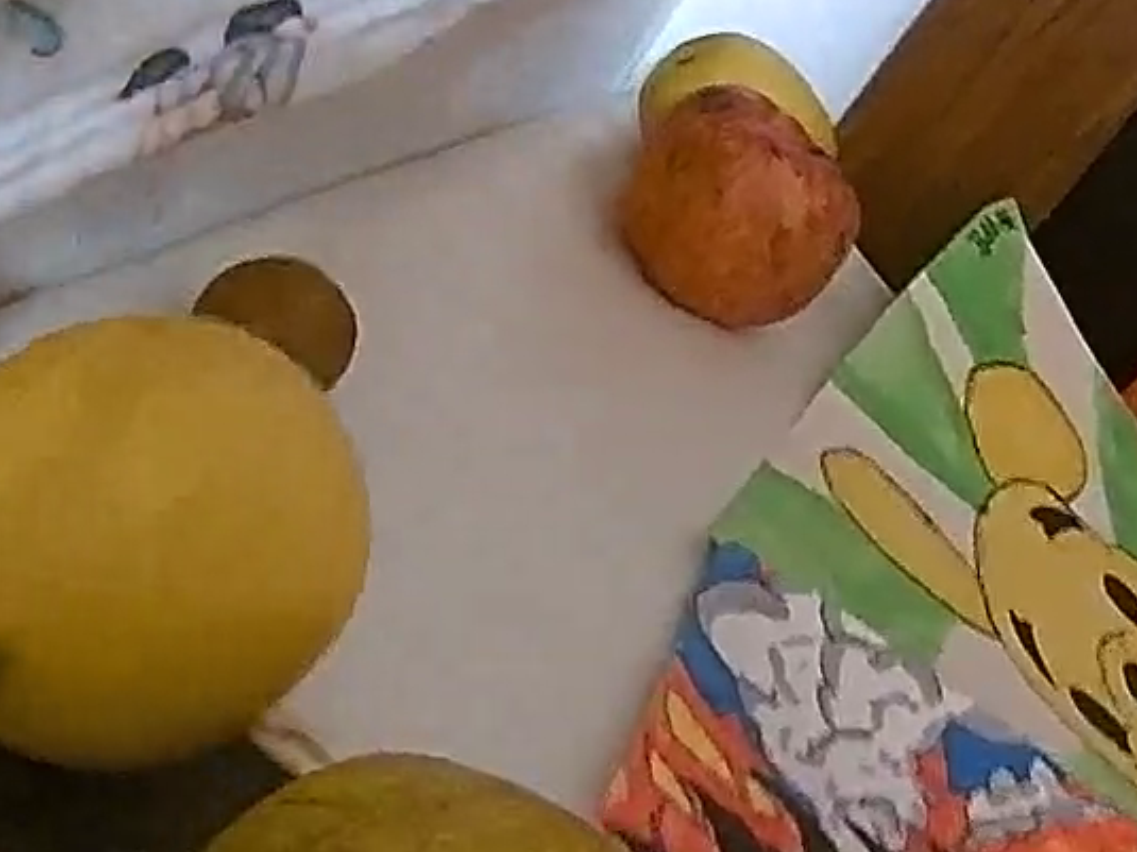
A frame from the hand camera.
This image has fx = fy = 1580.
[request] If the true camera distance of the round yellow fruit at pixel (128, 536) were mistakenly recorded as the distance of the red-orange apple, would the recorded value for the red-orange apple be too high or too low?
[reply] too low
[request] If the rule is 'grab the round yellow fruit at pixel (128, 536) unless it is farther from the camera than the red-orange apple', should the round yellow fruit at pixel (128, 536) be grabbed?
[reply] yes
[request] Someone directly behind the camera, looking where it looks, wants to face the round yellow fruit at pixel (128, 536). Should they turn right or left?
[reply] left
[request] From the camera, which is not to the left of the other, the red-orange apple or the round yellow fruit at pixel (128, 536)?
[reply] the red-orange apple
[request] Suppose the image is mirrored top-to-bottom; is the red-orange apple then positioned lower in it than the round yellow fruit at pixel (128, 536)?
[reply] yes
